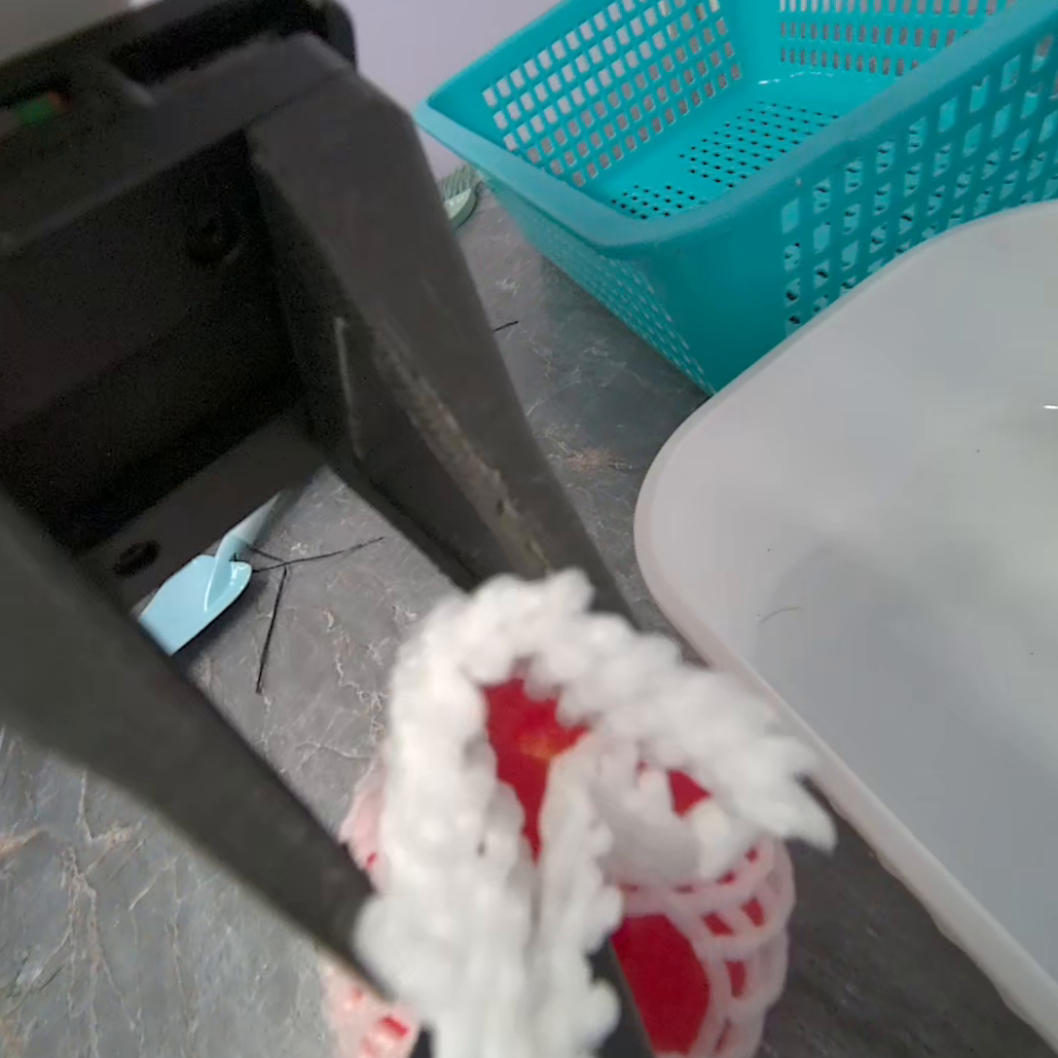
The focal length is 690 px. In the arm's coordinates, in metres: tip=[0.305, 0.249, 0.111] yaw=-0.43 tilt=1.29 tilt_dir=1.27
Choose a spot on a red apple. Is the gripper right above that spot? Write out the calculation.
Red apple: at (663, 974)
Where the gripper would land: (526, 940)
Error right in the image: about 0.021 m
Error up in the image: about -0.007 m
Image right, in the arm's axes = (cos(yaw), sin(yaw)) = (cos(-0.43), sin(-0.43)) = (0.909, -0.417)
Image up, in the arm's axes = (-sin(yaw), cos(yaw)) = (0.417, 0.909)
Move = error right * image right + error up * image up = 0.021 * (0.909, -0.417) + (-0.007) * (0.417, 0.909) = (0.016, -0.015) m
Target = tip + move = (0.305, 0.249) + (0.016, -0.015) = (0.321, 0.234) m
Length of the move = sqrt(0.016^2 + (-0.015)^2) = 0.022 m
Lined up (within 0.02 m)? 0.022 >= 0.02, so no
